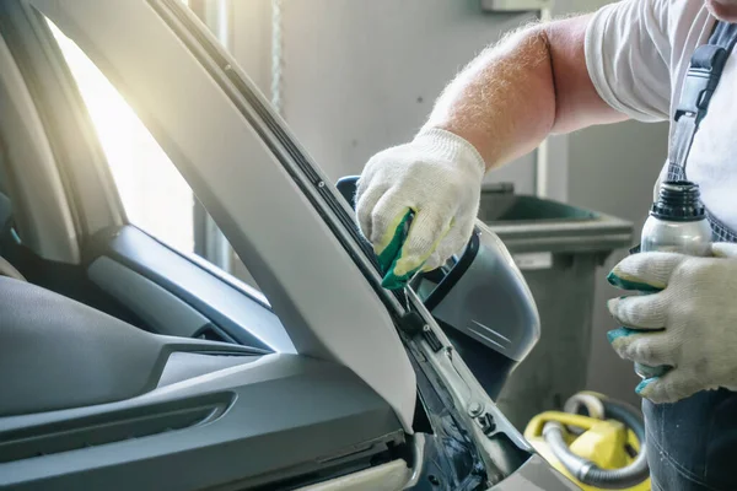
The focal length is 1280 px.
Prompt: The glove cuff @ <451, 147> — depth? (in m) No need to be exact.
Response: The camera sees the glove cuff @ <451, 147> at a depth of 1.30 m.

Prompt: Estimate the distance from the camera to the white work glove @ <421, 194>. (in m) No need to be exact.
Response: The camera sees the white work glove @ <421, 194> at a depth of 1.20 m.

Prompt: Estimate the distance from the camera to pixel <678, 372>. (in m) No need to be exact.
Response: The camera is separated from pixel <678, 372> by 1.15 m.

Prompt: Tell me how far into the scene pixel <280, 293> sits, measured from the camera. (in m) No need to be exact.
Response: Pixel <280, 293> is at a depth of 1.12 m.

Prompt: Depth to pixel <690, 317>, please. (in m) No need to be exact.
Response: Looking through the camera, pixel <690, 317> is about 1.12 m away.

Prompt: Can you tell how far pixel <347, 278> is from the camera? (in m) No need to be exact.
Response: The distance between the lens and pixel <347, 278> is 1.15 m.

